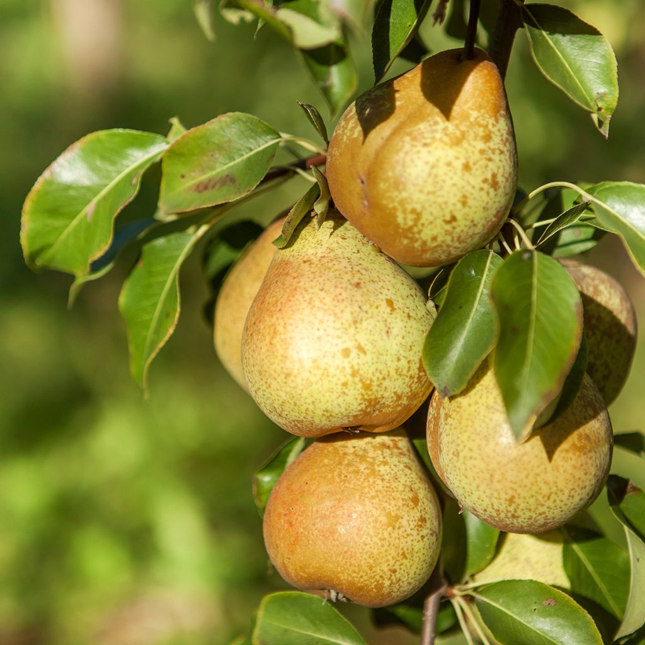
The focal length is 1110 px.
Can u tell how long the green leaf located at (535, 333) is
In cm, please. 6 cm
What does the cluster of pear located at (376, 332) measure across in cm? 16 cm
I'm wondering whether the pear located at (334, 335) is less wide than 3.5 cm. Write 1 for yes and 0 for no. 0
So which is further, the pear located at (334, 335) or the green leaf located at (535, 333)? the pear
